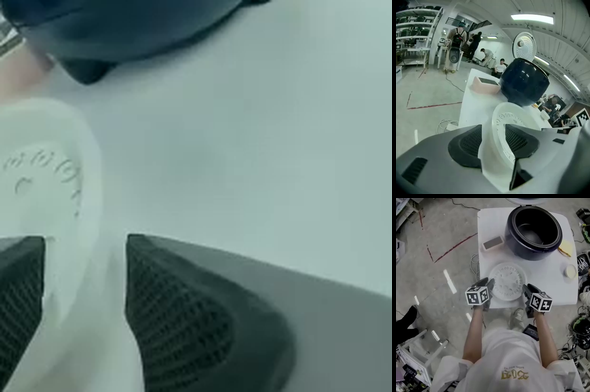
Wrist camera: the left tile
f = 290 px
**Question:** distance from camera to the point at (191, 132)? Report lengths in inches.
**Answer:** About 7.2 in.

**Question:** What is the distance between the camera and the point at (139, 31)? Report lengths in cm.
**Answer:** 17.8 cm or so.

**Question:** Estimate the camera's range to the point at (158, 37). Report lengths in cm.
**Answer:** Depth: 18.9 cm.

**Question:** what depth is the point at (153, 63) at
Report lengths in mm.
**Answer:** The camera is 231 mm from the point at (153, 63).

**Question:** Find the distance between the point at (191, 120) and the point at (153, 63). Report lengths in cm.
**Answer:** My estimate is 8.3 cm.

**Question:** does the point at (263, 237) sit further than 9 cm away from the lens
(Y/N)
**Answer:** Y

